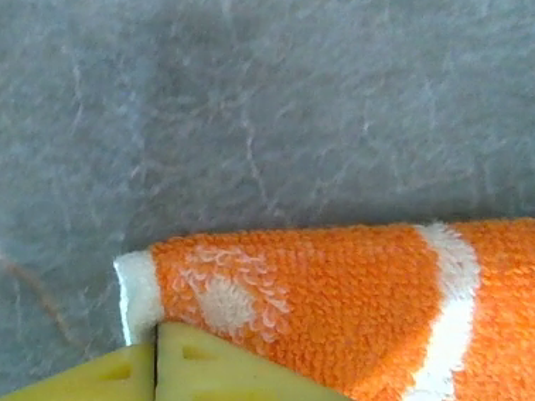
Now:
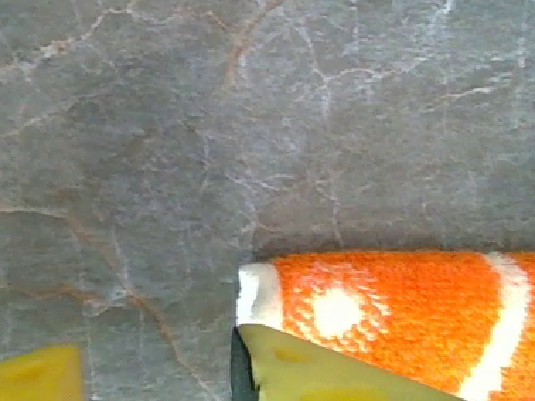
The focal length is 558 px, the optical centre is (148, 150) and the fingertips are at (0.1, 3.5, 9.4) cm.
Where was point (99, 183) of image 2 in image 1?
out of view
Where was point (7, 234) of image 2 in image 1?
out of view
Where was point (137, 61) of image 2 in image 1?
out of view
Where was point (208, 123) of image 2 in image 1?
[76, 38]
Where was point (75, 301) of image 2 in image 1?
out of view
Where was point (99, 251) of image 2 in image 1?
out of view
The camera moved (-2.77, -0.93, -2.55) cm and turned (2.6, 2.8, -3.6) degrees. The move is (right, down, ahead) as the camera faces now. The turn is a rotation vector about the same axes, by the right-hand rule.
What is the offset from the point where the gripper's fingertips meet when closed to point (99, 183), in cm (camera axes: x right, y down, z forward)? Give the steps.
Same point in image 1: out of view, so can't triangulate
Depth by eye ≈ 11.7 cm
Right of the camera = (x - centre x) * depth / focal length = (99 - 148) * 11.7 / 558 = -1.0 cm
Down from the camera = (y - centre y) * depth / focal length = (183 - 150) * 11.7 / 558 = 0.7 cm
Offset = (right, down, depth) - fingertips = (-1.0, 0.7, 11.7) - (0.1, 3.5, 9.4) = (-1.1, -2.8, 2.3) cm
Is that point where the fingertips would close? no
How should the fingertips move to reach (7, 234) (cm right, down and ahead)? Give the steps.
Same point in image 1: out of view, so can't triangulate
Depth by eye ≈ 11.7 cm
Right of the camera = (x - centre x) * depth / focal length = (7 - 148) * 11.7 / 558 = -3.0 cm
Down from the camera = (y - centre y) * depth / focal length = (234 - 150) * 11.7 / 558 = 1.8 cm
Offset = (right, down, depth) - fingertips = (-3.0, 1.8, 11.7) - (0.1, 3.5, 9.4) = (-3.1, -1.7, 2.3) cm
Is that point where the fingertips would close? no
